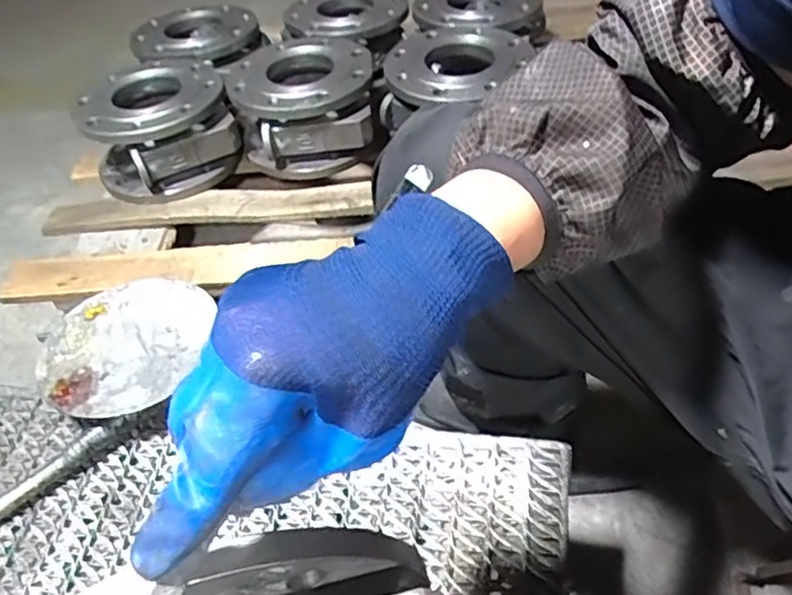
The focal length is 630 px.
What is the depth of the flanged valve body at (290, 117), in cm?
97.8
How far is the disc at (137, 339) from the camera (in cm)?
60.5
